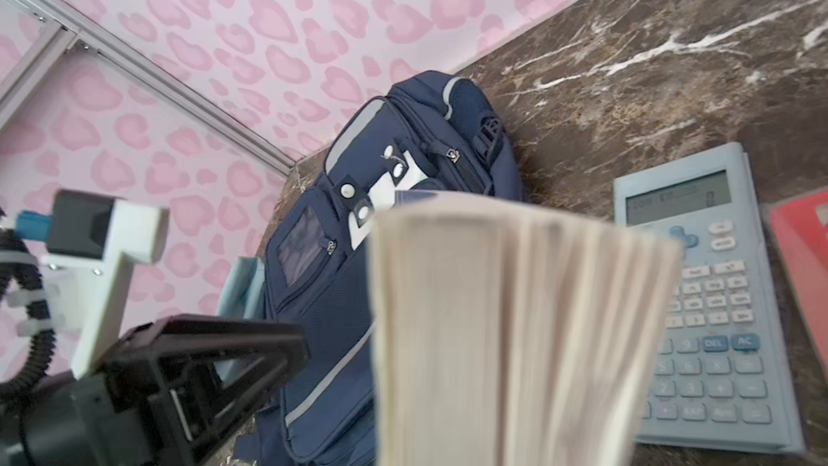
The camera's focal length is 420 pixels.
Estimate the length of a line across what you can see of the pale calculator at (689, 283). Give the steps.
Actual size ≈ 16.1 cm
Edges: (666, 163), (722, 449)
Size in pixels = sqrt((722 - 666)^2 + (449 - 163)^2) = 291 px
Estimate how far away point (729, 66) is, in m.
0.298
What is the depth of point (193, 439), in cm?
21.7
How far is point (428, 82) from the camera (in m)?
0.472
